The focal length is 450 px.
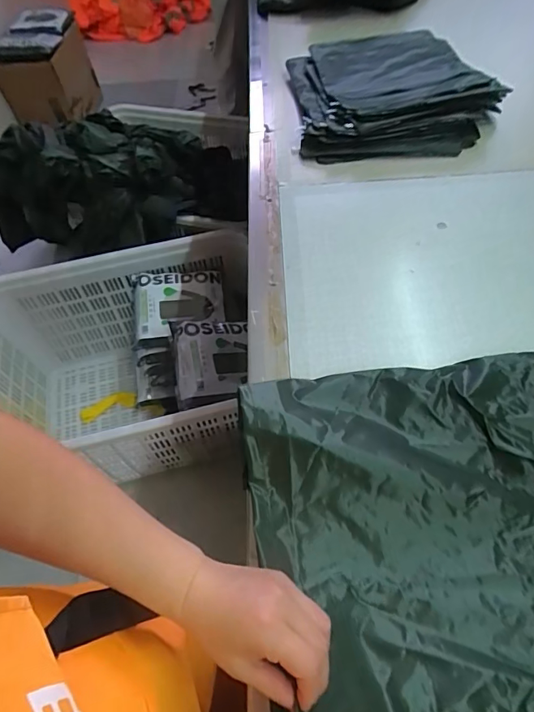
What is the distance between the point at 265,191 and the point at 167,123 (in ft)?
3.87

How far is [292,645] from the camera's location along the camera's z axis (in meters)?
0.29

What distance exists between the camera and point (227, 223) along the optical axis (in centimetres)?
129.7

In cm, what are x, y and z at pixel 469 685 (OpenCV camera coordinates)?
(15.5, 25.3, 34.4)

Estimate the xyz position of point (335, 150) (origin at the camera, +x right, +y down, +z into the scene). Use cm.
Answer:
(11.7, -35.2, 76.9)

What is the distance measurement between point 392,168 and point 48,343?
112.5 centimetres

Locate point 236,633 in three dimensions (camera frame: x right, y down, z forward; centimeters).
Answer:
(-2.0, 18.1, 29.3)

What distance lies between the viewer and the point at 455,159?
0.77m

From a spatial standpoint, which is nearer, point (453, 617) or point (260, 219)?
point (453, 617)

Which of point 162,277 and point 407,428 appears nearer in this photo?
point 407,428

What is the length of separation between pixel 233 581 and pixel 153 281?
3.574 ft

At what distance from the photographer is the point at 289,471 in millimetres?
423

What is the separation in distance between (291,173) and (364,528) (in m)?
0.58

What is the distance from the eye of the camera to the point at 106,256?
4.099ft

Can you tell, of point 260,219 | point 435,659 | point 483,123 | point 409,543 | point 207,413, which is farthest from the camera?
point 207,413

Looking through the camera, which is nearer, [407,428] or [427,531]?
[427,531]

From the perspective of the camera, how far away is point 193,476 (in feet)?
4.09

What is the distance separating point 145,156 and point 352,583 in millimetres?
1261

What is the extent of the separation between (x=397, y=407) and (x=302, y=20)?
41.11 inches

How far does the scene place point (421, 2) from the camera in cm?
118.3

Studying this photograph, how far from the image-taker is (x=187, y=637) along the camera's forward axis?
0.39 m

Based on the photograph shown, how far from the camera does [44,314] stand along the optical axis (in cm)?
132.0

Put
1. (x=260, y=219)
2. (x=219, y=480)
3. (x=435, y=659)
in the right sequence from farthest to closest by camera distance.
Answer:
1. (x=219, y=480)
2. (x=260, y=219)
3. (x=435, y=659)
